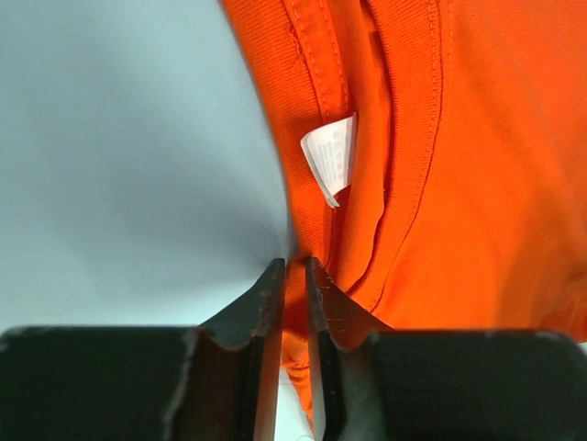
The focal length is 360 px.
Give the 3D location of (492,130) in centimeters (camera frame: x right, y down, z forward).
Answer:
(8.8, -4.2, 15.9)

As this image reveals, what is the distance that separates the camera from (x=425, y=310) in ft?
0.67

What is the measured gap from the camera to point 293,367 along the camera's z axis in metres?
0.18

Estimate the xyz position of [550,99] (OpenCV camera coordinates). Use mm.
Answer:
(118, -58, 165)

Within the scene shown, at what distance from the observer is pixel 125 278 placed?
0.12 metres

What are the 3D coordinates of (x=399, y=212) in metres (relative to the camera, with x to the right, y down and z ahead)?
(0.045, -0.005, 0.157)

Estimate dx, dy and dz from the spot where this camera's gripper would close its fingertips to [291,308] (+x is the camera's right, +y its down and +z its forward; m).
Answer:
(-0.001, 0.020, 0.010)

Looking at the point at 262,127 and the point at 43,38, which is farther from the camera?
the point at 262,127

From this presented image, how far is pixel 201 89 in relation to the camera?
10.6 centimetres

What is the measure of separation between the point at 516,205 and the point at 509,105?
0.06 m

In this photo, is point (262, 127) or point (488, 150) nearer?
point (262, 127)

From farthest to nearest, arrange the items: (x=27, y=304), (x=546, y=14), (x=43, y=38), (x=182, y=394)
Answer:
(x=546, y=14) → (x=27, y=304) → (x=43, y=38) → (x=182, y=394)

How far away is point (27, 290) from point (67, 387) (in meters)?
0.10

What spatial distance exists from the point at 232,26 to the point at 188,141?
3.6 centimetres

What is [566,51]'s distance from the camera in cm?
15.4

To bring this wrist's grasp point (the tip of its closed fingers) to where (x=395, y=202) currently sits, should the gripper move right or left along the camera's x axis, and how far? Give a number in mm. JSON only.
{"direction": "right", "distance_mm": 44}

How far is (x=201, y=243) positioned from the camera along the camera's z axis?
0.428 ft

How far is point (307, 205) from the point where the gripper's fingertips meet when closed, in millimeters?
27

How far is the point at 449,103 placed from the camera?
142 mm

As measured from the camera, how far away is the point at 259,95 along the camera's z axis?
0.12 metres

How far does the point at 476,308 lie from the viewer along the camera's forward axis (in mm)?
224

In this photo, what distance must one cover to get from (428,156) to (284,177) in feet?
0.20

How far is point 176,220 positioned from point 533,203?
18.8 centimetres

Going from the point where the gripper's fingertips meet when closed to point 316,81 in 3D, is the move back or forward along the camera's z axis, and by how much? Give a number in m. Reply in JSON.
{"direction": "back", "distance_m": 0.033}

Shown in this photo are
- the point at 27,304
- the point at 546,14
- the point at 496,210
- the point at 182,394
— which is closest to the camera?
the point at 182,394
